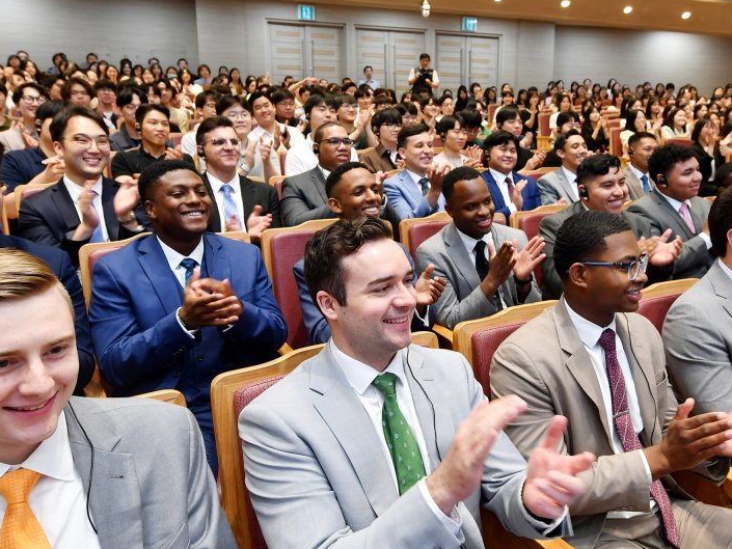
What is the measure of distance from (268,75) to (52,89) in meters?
6.97

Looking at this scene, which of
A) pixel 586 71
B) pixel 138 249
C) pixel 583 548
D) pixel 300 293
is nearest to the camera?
pixel 583 548

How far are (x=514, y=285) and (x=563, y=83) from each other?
15.3m

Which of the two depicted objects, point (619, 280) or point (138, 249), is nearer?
point (619, 280)

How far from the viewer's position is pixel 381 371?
1442mm

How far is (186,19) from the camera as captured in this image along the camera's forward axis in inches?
550

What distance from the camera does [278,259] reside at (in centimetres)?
298

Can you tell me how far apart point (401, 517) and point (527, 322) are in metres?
0.92

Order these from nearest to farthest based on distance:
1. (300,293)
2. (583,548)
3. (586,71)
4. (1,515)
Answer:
(1,515) → (583,548) → (300,293) → (586,71)

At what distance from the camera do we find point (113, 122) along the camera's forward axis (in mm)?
7306

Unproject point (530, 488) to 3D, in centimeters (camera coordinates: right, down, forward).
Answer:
(31, 40, 122)

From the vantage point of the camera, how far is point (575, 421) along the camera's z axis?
5.37 ft

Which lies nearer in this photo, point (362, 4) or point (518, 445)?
point (518, 445)

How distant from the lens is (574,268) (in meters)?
1.76

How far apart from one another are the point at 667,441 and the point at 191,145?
4.46 metres

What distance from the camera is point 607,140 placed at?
26.5 ft

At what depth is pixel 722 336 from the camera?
1.87 meters

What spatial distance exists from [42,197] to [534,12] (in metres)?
13.9

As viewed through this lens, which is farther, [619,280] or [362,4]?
[362,4]

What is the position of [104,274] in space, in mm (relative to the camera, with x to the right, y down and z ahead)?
(-819, 1, 2222)

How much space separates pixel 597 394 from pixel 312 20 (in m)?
13.9

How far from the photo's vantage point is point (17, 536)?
40.6 inches

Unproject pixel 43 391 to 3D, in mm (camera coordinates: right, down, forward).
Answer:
(-459, 169, 1016)
